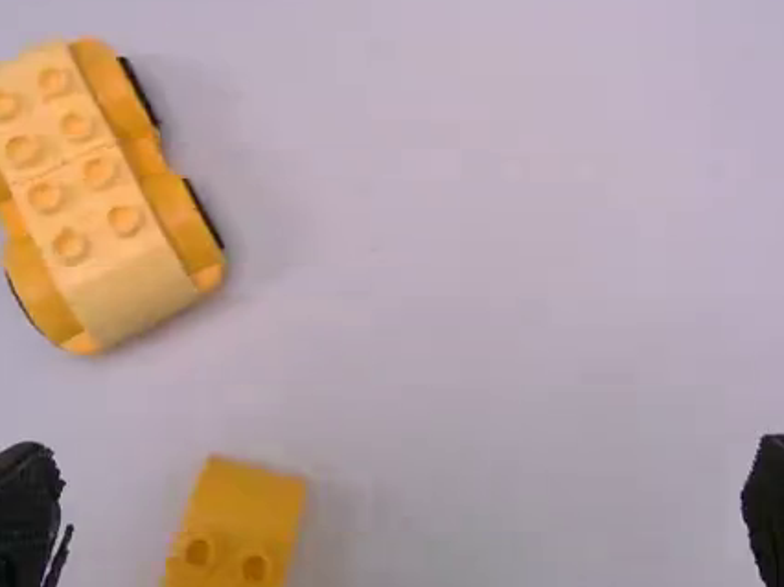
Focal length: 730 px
State the distance between the gripper fingertips and the orange studded plastic block seen at (236, 540). Use meters. Digits only.
0.133
